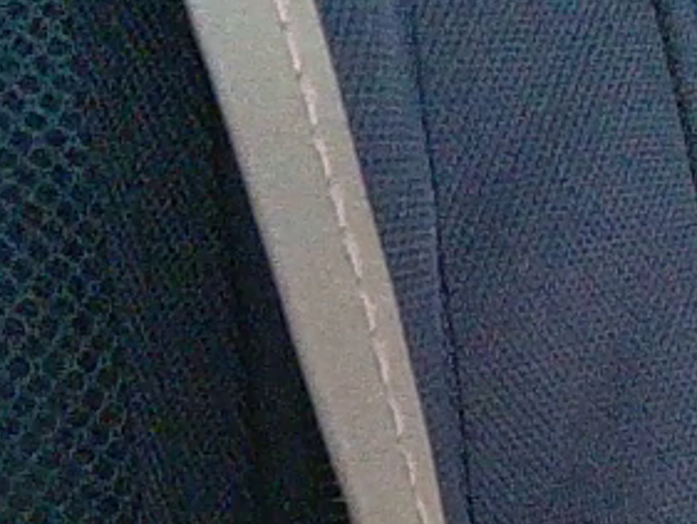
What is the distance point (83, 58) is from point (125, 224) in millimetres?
15

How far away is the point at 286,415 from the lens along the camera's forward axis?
0.291 feet

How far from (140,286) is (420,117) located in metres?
0.03

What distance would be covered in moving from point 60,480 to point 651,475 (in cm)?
5.7

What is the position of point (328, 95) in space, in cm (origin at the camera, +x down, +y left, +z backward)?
(-1.3, 0.1, -7.9)

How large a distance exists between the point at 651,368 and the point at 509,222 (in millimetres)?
22

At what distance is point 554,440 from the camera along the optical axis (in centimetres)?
9.5

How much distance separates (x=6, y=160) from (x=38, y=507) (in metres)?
0.03

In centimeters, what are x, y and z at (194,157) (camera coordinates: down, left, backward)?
(-0.9, 1.4, -9.1)

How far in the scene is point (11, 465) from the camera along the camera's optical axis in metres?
0.08

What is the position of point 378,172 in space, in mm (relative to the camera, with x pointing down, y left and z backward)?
(-8, -3, -86)

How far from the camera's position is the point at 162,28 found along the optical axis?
0.301 feet

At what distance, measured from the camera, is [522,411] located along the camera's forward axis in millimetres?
94

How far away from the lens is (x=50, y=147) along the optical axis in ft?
0.29

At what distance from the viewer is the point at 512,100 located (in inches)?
3.86

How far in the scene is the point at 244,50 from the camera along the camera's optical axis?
0.07 meters

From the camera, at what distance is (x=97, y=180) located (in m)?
0.09

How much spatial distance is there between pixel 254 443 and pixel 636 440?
3.9 centimetres
